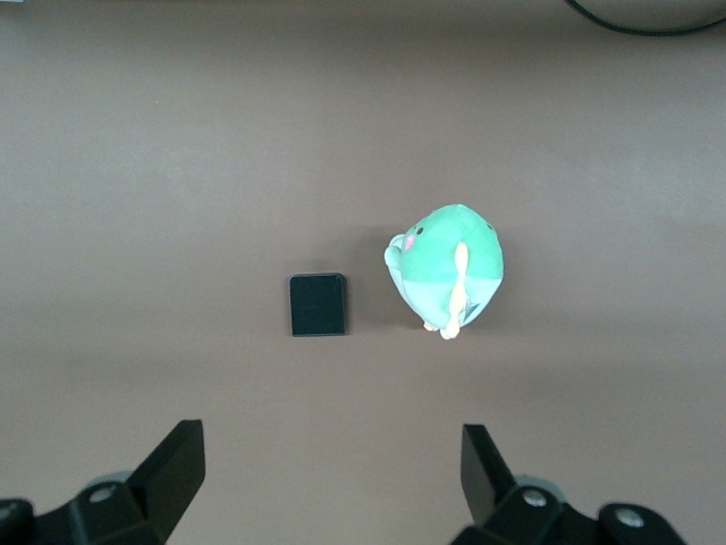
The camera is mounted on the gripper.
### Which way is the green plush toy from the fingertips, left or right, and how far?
0.087 m to the right

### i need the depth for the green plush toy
Approx. 0.411 m

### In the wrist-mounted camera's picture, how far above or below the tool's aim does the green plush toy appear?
0.040 m up

